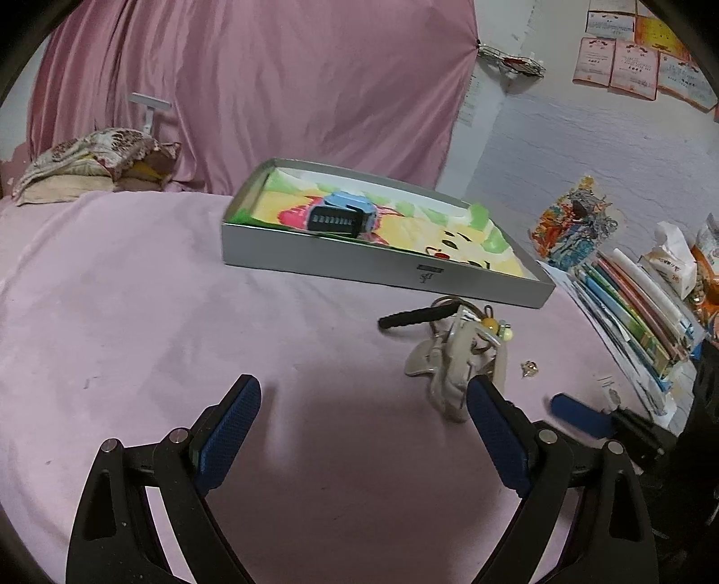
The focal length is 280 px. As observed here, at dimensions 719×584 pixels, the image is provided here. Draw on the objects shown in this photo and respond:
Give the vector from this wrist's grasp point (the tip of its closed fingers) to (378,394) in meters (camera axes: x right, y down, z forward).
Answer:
(0.010, 0.016, 0.017)

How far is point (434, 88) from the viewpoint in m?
0.93

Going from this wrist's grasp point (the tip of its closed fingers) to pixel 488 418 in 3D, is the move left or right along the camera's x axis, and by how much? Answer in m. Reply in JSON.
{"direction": "right", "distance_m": 0.047}

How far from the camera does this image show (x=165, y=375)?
0.373ft

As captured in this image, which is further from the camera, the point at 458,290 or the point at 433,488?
the point at 458,290

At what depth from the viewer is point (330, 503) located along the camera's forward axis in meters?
0.10

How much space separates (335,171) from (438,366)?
0.35m

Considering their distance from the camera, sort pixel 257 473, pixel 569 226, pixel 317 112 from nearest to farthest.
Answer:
pixel 257 473 < pixel 569 226 < pixel 317 112

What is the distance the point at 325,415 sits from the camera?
5.10 inches

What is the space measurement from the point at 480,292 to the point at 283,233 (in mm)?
185

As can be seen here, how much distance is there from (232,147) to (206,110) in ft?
0.74

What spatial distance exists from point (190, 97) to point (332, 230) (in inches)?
47.34

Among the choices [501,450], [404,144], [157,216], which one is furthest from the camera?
[404,144]

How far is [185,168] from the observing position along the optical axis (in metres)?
0.92

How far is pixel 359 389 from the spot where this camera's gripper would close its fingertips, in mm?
22

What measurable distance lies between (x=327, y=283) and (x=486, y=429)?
156 millimetres

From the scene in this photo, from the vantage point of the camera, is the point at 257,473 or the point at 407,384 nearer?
the point at 257,473

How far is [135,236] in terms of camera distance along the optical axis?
0.18 metres

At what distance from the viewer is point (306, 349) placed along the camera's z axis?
6.23 inches

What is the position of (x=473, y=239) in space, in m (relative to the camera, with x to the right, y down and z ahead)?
(0.173, -0.097, 0.392)

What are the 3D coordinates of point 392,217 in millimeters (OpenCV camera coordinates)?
(42, -114, 356)

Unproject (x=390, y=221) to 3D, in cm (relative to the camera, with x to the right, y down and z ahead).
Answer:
(3.7, -10.4, 34.2)

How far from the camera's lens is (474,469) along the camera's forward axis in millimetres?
123

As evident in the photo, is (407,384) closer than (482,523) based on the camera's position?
No

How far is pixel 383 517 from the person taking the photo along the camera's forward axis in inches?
3.74

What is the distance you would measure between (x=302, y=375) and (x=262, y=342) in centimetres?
3.1

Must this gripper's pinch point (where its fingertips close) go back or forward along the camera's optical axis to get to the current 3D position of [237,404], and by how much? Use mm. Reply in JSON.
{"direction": "back", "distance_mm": 43}
